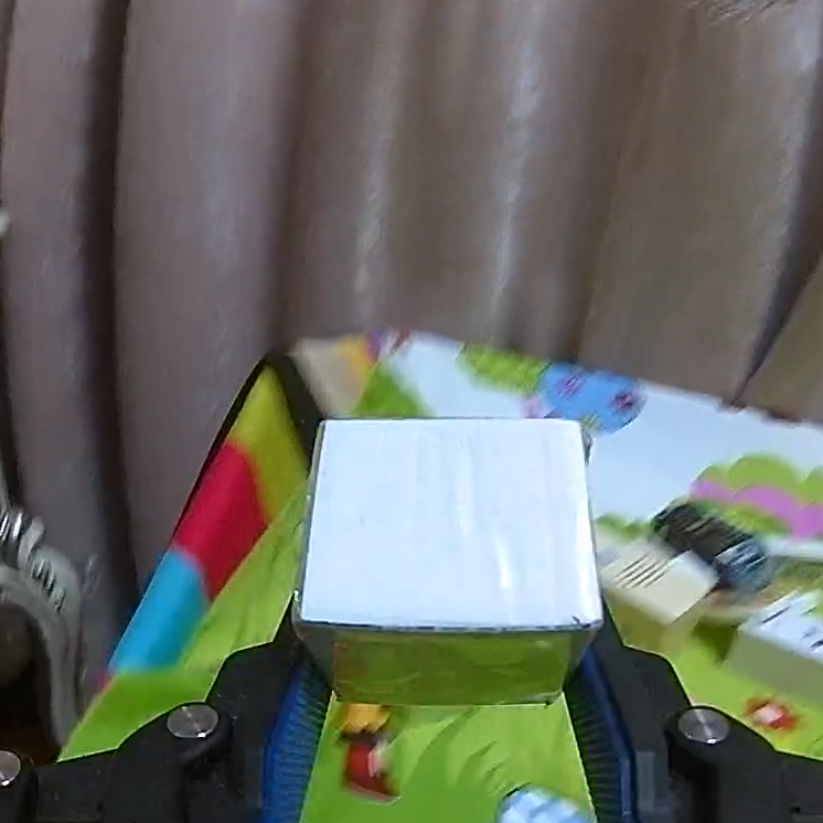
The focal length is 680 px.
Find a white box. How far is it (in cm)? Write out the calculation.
Location: (446, 580)
Endpoints: (303, 563), (595, 560)
Apparent size = √((595 - 303)² + (563 - 560)²) = 292 px
Actual size ≈ 3.9 cm
Depth = focal length · actual size / apparent size = 680 · 3.9 / 292 = 9.1 cm
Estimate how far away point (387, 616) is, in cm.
8.4
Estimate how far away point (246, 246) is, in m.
0.584
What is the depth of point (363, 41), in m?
0.504
